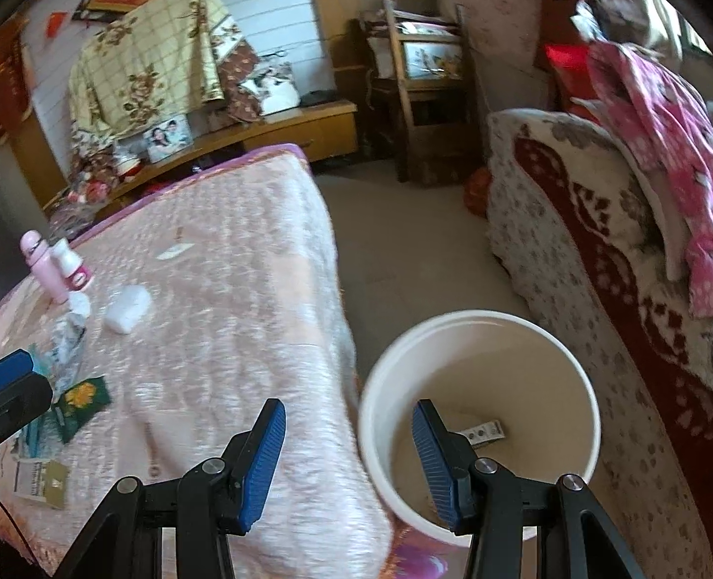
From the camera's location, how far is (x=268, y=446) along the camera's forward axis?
0.285 feet

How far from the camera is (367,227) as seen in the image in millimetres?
1193

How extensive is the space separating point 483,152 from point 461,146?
0.123 m

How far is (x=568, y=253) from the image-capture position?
507 mm

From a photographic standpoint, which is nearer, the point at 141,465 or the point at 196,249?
the point at 141,465

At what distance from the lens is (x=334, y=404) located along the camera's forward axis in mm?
225

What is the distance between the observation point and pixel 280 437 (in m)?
0.103

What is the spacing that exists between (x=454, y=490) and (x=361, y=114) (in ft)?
5.965

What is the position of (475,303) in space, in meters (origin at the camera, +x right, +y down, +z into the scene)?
(0.345, 0.035, 0.842)

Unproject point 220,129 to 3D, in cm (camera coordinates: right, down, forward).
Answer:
(-73.0, -91.4, 141.5)

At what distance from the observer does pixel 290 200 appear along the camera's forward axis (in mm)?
458

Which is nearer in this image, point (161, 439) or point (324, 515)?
point (324, 515)

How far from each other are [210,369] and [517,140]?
2.310 ft

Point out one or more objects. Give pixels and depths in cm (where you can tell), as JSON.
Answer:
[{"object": "floral sofa", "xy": [589, 255], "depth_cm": 42.7}, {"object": "white bucket", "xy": [480, 319], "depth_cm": 35.2}, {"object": "small printed scrap", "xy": [483, 432], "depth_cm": 43.0}, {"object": "green packet", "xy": [83, 399]}]

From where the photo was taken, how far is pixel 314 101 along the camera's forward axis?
1.391m

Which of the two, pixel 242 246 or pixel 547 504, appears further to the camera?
pixel 242 246

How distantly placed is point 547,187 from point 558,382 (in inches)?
16.00

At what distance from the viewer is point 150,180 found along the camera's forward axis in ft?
4.233
